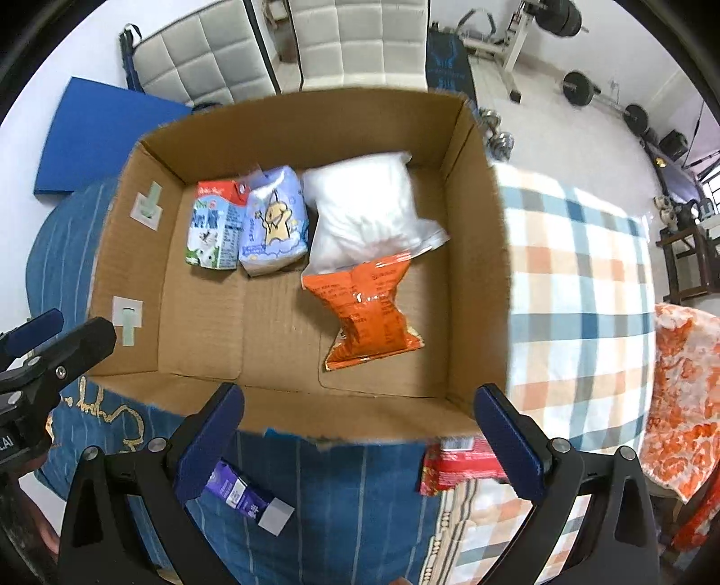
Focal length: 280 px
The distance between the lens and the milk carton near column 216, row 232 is 218 mm.
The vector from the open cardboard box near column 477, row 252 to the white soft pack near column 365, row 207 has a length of 90 mm.
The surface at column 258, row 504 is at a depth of 221 mm.
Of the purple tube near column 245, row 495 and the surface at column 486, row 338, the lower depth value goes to the surface at column 486, row 338.
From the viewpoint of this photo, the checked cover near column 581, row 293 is 240 mm away.
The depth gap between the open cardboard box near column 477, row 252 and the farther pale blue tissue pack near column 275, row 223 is 40 mm.
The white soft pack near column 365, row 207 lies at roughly 201 mm from the camera.
